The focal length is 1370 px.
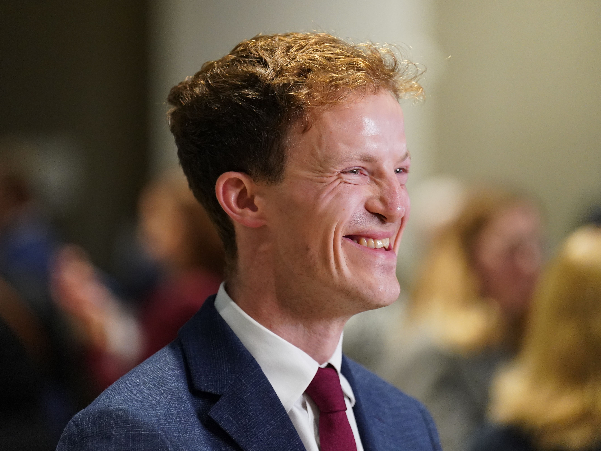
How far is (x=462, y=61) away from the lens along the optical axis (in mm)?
14183

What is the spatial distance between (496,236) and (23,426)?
2.71 metres

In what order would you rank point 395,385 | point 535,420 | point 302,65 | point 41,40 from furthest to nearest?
point 41,40
point 395,385
point 535,420
point 302,65

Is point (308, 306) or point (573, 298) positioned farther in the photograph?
point (573, 298)

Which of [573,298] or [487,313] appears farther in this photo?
[487,313]

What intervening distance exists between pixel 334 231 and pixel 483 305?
13.8 ft

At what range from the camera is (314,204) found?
2.75 m

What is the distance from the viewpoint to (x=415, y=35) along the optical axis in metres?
13.2

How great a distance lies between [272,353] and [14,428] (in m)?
2.68

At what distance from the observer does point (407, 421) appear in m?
3.27

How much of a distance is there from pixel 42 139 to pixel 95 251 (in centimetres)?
132

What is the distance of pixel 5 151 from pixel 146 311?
4.91 ft

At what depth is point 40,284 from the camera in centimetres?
701

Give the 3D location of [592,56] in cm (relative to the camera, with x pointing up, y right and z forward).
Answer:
(171, 297, 1395)

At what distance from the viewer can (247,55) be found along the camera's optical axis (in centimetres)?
294

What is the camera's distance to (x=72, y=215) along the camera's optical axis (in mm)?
14655

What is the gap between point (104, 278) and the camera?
37.5 feet

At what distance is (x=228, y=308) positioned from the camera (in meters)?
2.95

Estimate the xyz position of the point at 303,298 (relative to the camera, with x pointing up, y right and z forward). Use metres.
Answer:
(-0.15, 0.01, 2.81)

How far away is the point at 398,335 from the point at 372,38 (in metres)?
5.35

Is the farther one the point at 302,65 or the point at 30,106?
the point at 30,106

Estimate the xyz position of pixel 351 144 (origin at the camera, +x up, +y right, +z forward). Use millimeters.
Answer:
(163, 103, 2765)

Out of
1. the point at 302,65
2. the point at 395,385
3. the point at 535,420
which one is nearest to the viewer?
the point at 302,65
